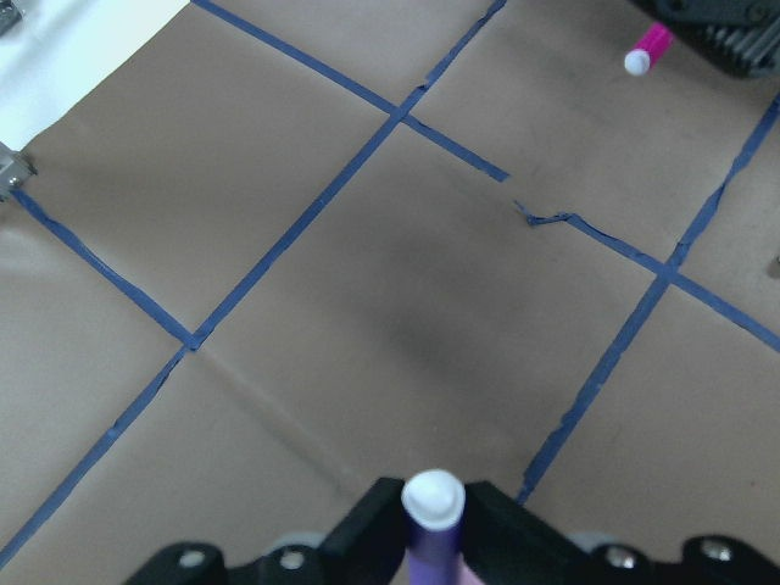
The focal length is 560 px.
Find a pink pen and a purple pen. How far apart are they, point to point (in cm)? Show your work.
Pink pen: at (651, 48), depth: about 32.2 cm
Purple pen: at (434, 494), depth: about 14.1 cm
Gap in the image plane: about 23.4 cm
Depth gap = 32.2 - 14.1 = 18.1 cm
Straight-line distance = sqrt(gap in the image plane^2 + depth gap^2) = sqrt(23.4^2 + 18.1^2) = 29.6 cm
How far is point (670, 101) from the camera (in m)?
0.448
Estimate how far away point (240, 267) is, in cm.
42.3
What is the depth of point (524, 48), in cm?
47.7
